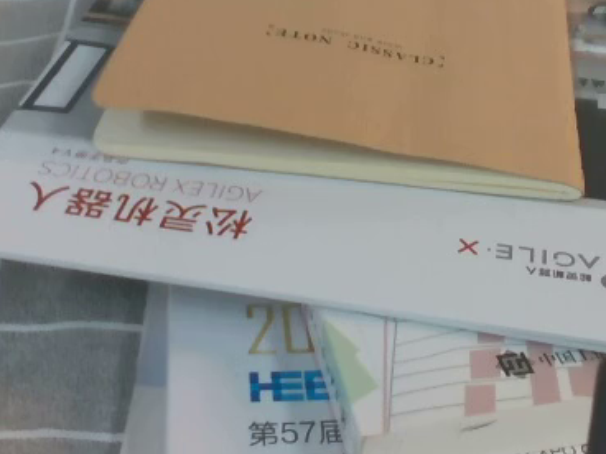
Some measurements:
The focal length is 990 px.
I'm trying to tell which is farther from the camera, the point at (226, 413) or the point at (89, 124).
The point at (89, 124).

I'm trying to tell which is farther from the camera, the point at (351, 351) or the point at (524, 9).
The point at (524, 9).

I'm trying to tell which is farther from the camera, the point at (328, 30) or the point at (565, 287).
The point at (328, 30).

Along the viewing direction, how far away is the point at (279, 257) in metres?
0.250 m.

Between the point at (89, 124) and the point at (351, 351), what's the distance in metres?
0.111 m.

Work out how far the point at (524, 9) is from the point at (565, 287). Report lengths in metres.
0.122 m.

